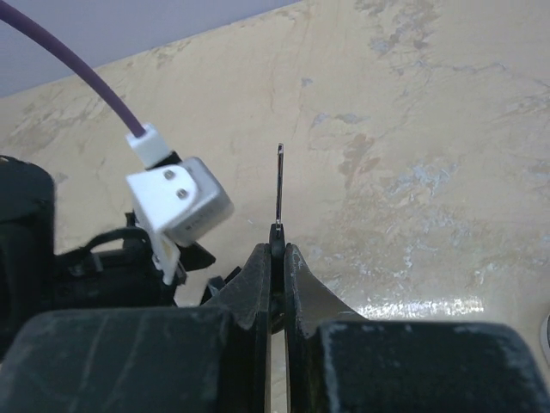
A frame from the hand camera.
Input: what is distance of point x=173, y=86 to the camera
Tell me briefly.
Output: It's about 55.1 centimetres away.
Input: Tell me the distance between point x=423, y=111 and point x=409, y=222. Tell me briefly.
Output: Roughly 14.3 centimetres in a straight line.
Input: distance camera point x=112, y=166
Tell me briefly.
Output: It's about 51.5 centimetres away.
